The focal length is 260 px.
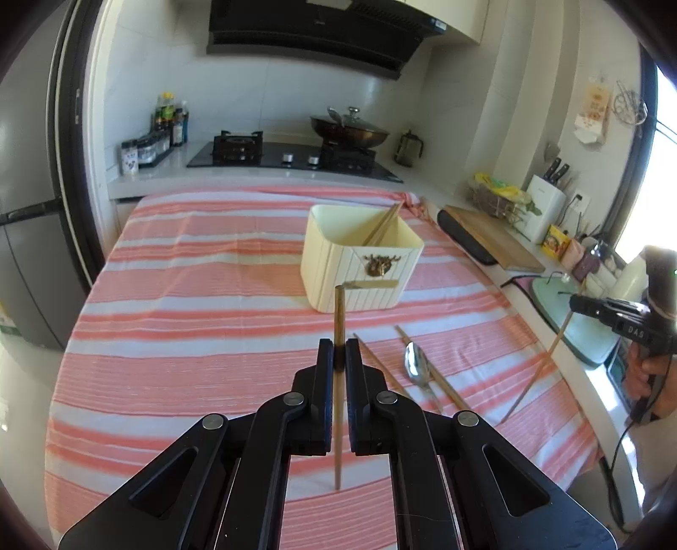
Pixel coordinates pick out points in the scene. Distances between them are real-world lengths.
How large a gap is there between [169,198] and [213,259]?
0.31m

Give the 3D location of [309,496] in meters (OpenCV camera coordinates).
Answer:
(-0.026, 0.217, 0.194)

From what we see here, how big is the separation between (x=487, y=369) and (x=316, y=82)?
1.27 m

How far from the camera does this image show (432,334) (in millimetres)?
412

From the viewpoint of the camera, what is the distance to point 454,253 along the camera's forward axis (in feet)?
2.14

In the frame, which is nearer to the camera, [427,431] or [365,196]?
[427,431]

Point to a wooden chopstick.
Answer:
(339, 317)

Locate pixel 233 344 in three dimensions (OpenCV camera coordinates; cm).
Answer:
(-13.6, 8.5, 32.1)

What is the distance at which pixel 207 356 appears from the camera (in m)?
0.30

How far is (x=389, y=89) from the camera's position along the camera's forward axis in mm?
1050

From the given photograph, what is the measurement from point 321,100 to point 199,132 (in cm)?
59.6

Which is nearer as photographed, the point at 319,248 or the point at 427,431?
the point at 427,431

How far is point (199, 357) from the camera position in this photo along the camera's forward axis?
0.953ft

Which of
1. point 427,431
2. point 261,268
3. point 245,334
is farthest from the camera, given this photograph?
point 261,268

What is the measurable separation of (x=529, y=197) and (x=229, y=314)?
1.05m

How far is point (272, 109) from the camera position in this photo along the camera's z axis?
100.0 centimetres

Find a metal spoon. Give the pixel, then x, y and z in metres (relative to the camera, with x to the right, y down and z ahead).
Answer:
(417, 370), at (0.112, 0.125, 0.334)

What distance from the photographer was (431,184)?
102.4cm

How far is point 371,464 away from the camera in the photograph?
0.768 feet

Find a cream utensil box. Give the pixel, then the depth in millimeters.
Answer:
(360, 262), 352 millimeters
